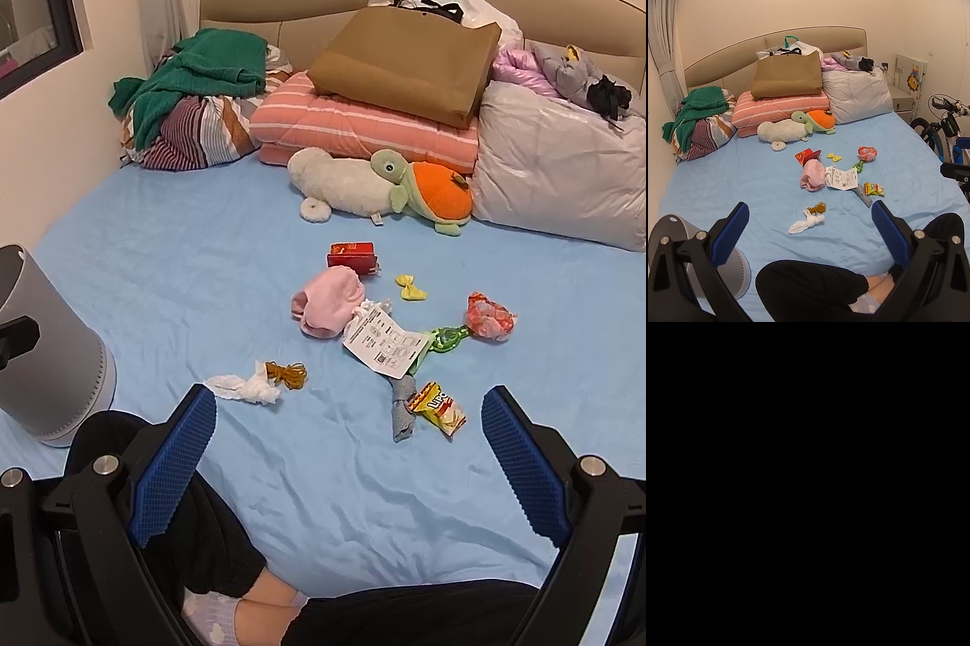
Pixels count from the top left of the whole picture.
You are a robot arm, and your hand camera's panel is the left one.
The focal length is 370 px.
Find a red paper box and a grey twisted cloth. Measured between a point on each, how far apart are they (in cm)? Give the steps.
Red paper box: pixel (353, 256), depth: about 64.5 cm
Grey twisted cloth: pixel (399, 411), depth: about 51.6 cm
Offset in the image plane: about 24.5 cm
Depth offset = 64.5 - 51.6 = 12.9 cm
Straight-line distance = sqrt(offset in the image plane^2 + depth offset^2) = sqrt(24.5^2 + 12.9^2) = 27.7 cm
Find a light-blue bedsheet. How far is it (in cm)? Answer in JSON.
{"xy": [170, 241], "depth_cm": 81.6}
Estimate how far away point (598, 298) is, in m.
0.659
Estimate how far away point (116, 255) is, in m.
0.798
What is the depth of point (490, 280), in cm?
70.2
